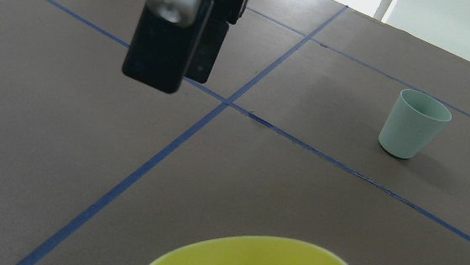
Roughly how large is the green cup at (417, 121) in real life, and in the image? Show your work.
Physical size ≈ 10.1 cm
Edges: (399, 157), (430, 96)
Size in pixels = sqrt((430 - 399)^2 + (157 - 96)^2) = 68 px
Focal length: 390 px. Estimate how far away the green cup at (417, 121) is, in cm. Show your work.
Distance = focal length * physical size / size in pixels = 390 * 10.1 / 68 = 57.9 cm
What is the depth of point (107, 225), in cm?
35.8
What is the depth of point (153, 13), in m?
0.14
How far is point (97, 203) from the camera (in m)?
0.37
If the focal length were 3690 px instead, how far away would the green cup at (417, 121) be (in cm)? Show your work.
Distance = focal length * physical size / size in pixels = 3690 * 10.1 / 68 = 548.1 cm
